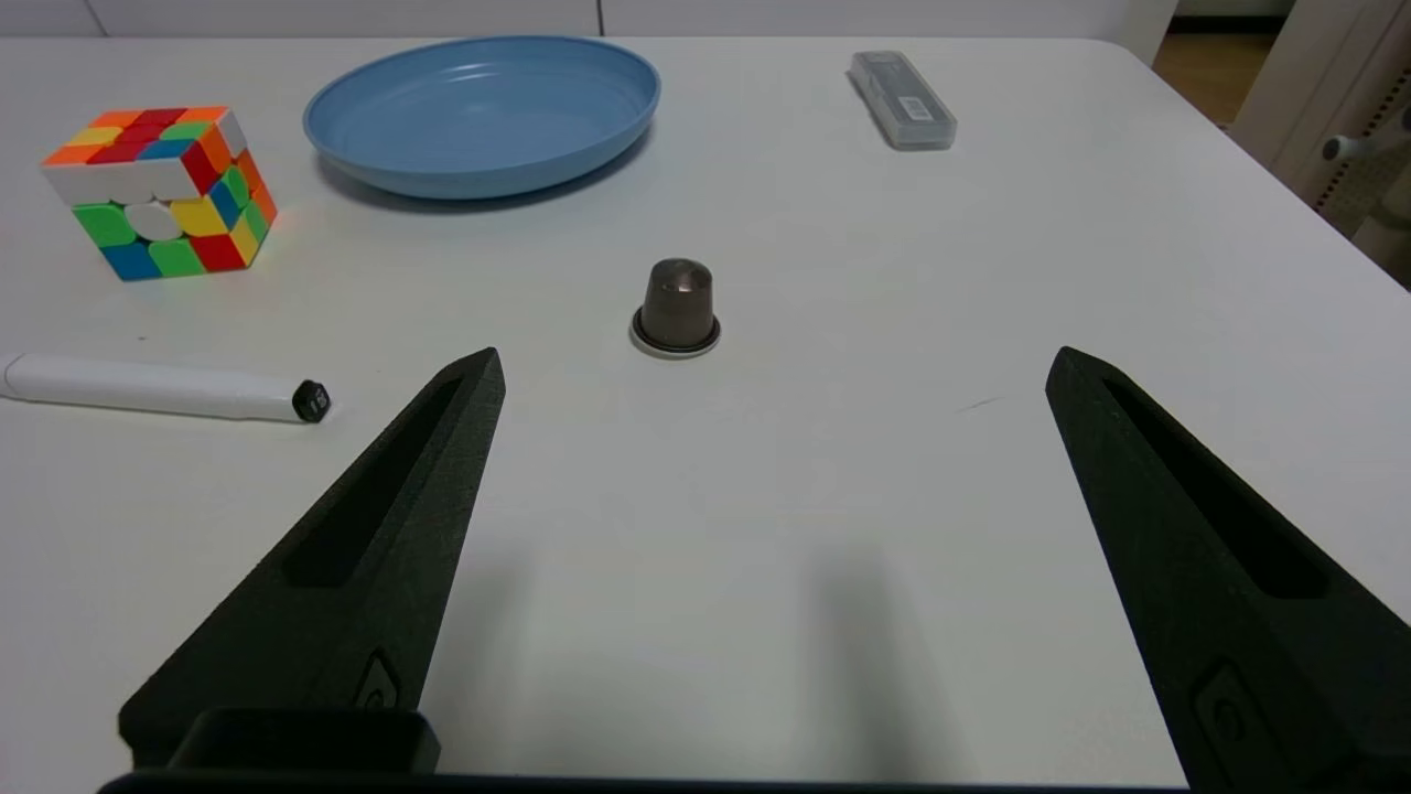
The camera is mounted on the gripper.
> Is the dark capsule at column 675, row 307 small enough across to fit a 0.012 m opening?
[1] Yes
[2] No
2
